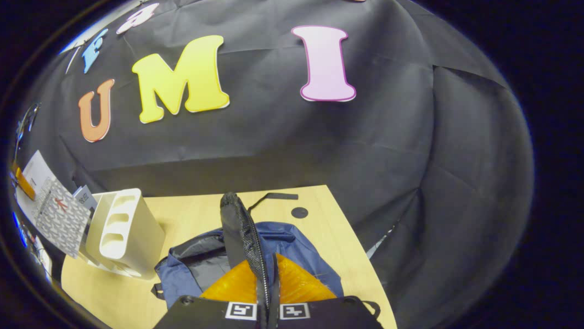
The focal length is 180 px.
**Let me know the depth of pixel (360,210).**
Pixel (360,210) sits about 77.1 cm away.

**Work out how far pixel (395,117) is from the camera's viewpoint.**
57.2 cm or so.

**Compare the depth of pixel (132,233) and pixel (400,133); which is closer to the camera?**
That's pixel (132,233).

**Between pixel (302,112) and pixel (160,310), what's closest to the camera?**
It's pixel (160,310).

**Given 30 cm, is pixel (385,166) nearer the camera than that? Write 1 for yes and 0 for no.**
0

**Straight-line distance, pixel (400,133) to pixel (132,233)?**
I get 91.6 cm.

**How distant is pixel (302,112) from pixel (385,166)?**
Around 40.3 cm, point to point.

